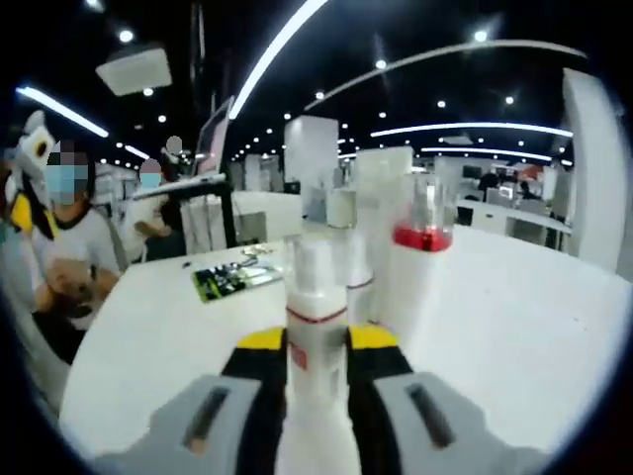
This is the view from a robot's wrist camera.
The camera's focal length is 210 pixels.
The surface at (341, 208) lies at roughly 143.1 inches from the camera.
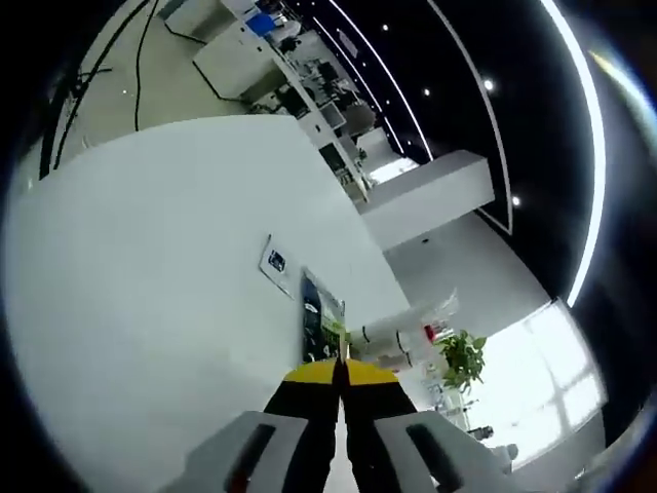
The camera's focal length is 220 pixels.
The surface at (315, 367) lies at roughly 3.8 inches from the camera.
